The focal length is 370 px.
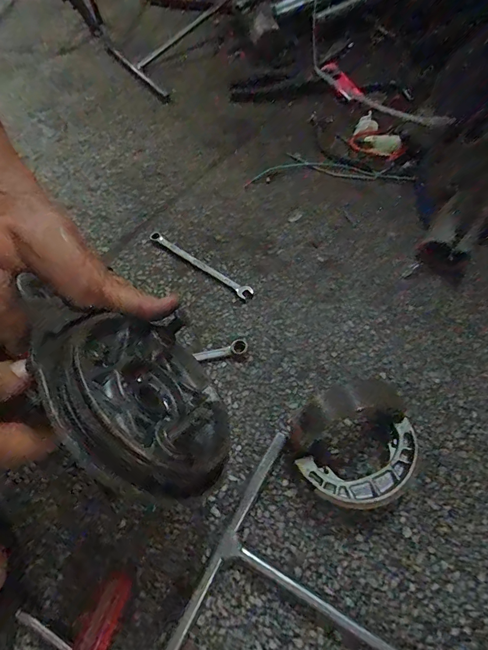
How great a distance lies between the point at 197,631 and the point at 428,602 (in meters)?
0.170

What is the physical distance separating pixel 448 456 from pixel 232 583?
20.4 centimetres

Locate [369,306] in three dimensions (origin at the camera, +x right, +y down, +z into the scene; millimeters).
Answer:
(130, -19, 385)

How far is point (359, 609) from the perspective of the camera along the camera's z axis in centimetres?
26.9

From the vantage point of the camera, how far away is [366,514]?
0.971 ft

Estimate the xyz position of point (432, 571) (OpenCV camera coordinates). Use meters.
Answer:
(0.142, 0.187, 0.281)

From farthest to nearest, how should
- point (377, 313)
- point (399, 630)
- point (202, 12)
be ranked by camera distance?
point (202, 12) > point (377, 313) > point (399, 630)

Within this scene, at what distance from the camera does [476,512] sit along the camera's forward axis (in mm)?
299

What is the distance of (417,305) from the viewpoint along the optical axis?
385 mm

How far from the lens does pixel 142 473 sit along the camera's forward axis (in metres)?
0.309

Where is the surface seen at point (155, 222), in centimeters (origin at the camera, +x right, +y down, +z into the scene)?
(-10.4, -12.0, 43.4)

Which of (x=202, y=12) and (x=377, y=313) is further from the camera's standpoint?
(x=202, y=12)

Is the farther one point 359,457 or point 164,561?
point 359,457

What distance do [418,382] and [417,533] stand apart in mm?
128

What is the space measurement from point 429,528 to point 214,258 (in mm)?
320

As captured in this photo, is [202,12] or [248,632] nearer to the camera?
[248,632]

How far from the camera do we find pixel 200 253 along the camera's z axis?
1.375 feet

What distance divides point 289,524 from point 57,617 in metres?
0.181

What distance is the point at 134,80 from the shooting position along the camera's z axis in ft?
1.904

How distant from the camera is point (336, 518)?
29.6 centimetres

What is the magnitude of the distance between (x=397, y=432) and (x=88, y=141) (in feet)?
1.730

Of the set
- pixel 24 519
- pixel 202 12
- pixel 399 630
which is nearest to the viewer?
pixel 399 630

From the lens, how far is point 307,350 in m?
0.364
